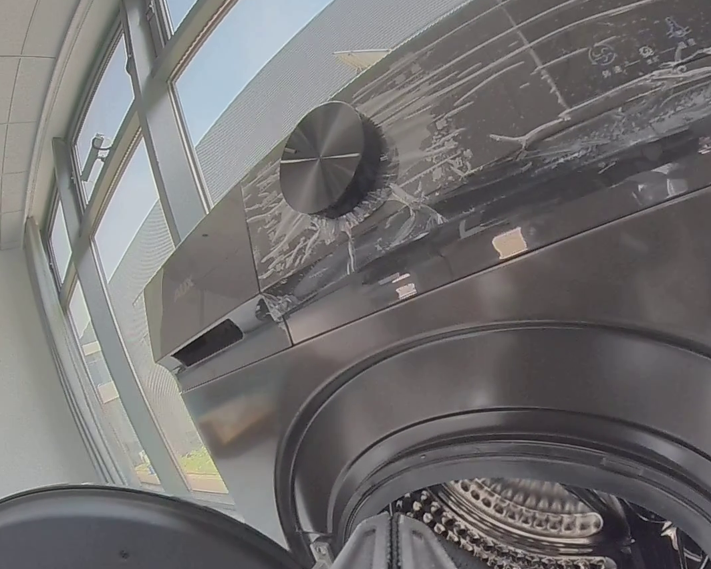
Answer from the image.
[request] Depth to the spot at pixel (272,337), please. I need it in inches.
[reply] The depth is 9.5 in.
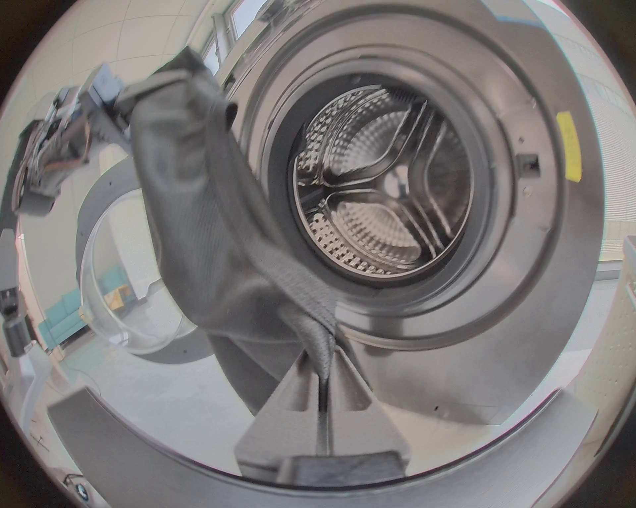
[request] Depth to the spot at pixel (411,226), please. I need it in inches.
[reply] The depth is 17.3 in.
